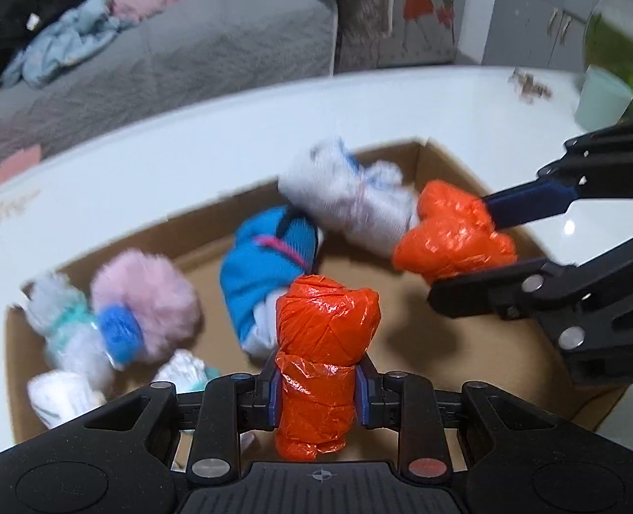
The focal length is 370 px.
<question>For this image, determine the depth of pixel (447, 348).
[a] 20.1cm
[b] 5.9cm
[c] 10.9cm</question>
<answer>[a]</answer>
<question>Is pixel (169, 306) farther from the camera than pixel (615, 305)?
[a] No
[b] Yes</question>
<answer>[b]</answer>
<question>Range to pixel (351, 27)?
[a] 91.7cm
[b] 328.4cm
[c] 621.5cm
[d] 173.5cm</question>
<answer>[a]</answer>
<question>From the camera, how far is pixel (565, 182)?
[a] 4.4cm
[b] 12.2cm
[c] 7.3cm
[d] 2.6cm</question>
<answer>[b]</answer>
